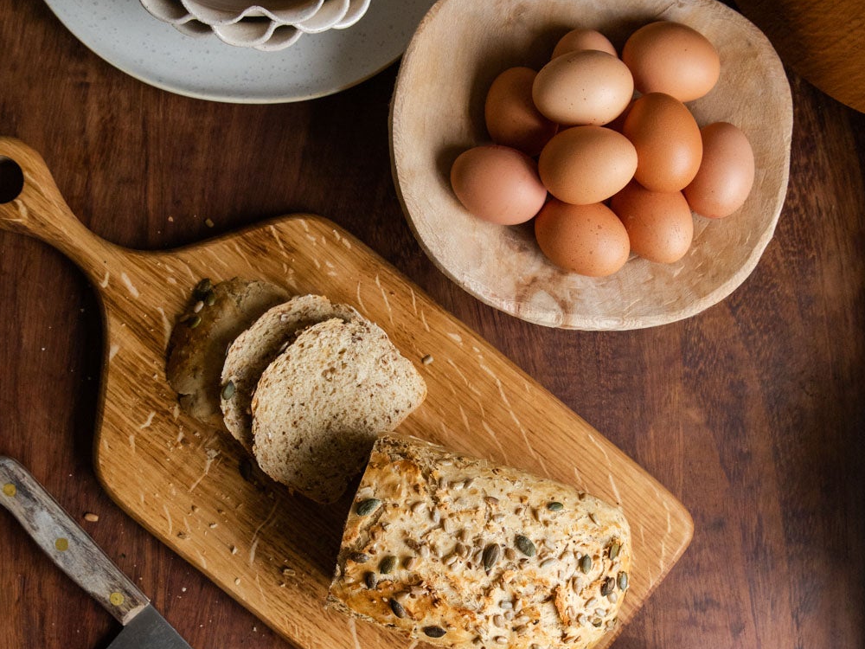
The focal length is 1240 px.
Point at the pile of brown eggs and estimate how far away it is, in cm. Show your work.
Pixel: (605, 150)
Edge pixels: (453, 187), (737, 127)
Size in pixels = sqrt((737 - 453)^2 + (187 - 127)^2) = 290 px
Actual size: about 14.2 cm
Distance from the camera = focal length * actual size / size in pixels = 1240 * 14.2 / 290 = 60.7 cm
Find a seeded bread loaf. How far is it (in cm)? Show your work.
Pixel: (481, 555)
Edge pixels: (348, 520), (624, 592)
Size in pixels = sqrt((624 - 348)^2 + (592 - 520)^2) = 285 px
Actual size: about 14.1 cm
Distance from the camera = focal length * actual size / size in pixels = 1240 * 14.1 / 285 = 61.3 cm
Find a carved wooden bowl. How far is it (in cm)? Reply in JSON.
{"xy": [528, 39], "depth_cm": 63.9}
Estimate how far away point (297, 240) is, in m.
0.674
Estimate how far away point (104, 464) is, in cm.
66.2
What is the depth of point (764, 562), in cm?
70.9
